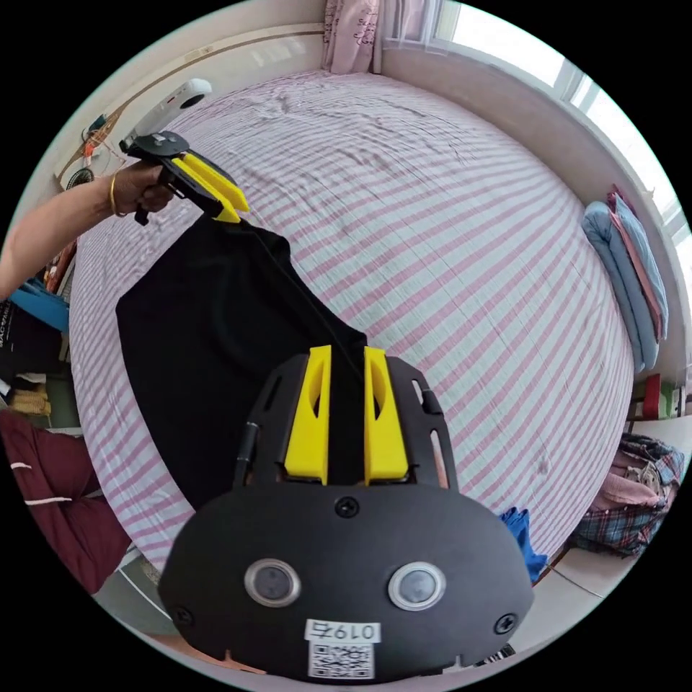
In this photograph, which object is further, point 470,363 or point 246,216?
point 246,216

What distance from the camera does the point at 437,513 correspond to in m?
0.042

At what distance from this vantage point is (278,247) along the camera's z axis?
241mm

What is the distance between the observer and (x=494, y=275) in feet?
0.794

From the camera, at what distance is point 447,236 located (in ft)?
0.826

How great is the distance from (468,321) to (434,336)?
0.055 meters

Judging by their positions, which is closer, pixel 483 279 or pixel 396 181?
pixel 483 279

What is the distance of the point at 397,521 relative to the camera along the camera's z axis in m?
0.041

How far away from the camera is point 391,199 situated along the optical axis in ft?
0.867

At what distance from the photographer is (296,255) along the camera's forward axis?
24.9 cm

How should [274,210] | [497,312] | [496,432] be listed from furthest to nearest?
1. [274,210]
2. [497,312]
3. [496,432]

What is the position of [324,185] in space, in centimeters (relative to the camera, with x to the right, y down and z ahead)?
(-4.1, -28.0, 27.2)

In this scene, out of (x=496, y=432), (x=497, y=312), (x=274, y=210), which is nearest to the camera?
(x=496, y=432)

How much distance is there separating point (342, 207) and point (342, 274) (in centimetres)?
12.2

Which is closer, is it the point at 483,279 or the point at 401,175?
the point at 483,279

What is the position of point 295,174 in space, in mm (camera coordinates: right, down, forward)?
(-100, -331, 282)

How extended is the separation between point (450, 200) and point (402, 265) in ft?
0.613

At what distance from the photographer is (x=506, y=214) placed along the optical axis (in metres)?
0.265

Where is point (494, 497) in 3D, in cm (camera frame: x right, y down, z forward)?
(20.1, 20.2, 18.9)

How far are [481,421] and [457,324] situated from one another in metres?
0.125

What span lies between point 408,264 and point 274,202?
0.802 feet

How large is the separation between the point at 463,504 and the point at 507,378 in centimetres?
24.8

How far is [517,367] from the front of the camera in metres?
0.219
